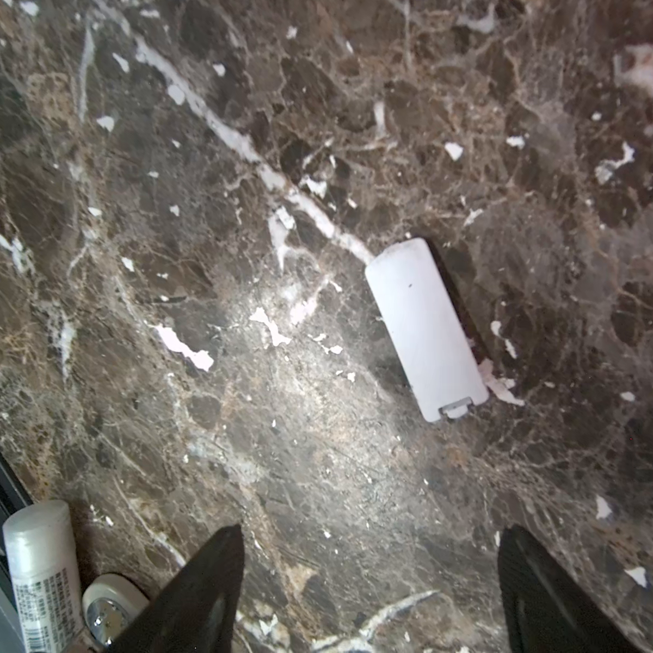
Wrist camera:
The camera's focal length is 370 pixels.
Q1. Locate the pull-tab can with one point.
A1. not in frame

